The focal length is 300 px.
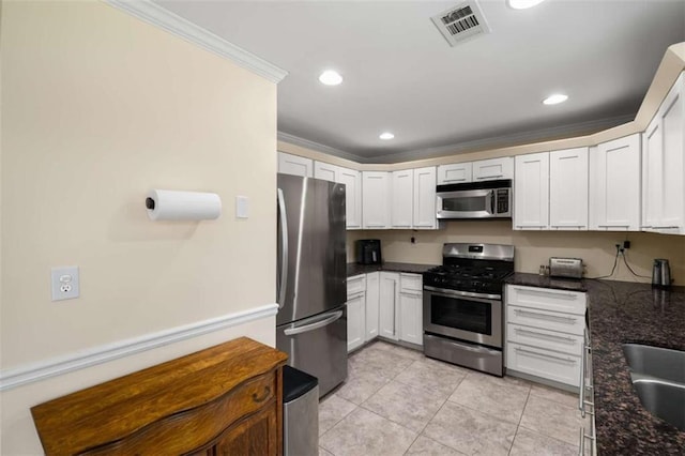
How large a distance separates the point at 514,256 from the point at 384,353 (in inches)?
73.2

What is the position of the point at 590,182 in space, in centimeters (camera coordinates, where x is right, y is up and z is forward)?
(228, 42, 274)

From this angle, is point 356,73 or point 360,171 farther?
point 360,171

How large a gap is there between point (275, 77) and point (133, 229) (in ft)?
4.12

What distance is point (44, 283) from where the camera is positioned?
113 cm

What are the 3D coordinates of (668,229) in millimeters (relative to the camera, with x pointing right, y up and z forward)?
(1749, -9, 1598)

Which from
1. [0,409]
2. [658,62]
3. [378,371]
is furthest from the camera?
[378,371]

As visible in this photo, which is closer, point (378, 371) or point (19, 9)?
point (19, 9)

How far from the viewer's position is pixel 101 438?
2.96ft

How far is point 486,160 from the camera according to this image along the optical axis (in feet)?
10.8

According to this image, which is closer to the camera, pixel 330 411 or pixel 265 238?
pixel 265 238

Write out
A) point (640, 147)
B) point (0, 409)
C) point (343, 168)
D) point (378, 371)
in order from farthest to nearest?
point (343, 168) > point (378, 371) > point (640, 147) > point (0, 409)

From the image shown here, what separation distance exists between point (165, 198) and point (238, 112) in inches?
28.0

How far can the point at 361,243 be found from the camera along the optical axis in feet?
14.0

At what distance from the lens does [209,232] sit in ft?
5.32

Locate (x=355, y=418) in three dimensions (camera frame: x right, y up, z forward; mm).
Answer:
(104, -1482, 2322)

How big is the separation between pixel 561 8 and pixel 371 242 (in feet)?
10.4

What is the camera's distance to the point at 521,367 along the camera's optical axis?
284 centimetres

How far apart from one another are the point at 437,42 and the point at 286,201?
141 cm

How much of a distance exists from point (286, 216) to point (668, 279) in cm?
323

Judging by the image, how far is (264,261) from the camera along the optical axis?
75.0 inches

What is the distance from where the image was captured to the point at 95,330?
1.25 meters

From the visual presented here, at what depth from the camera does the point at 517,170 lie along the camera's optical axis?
312cm
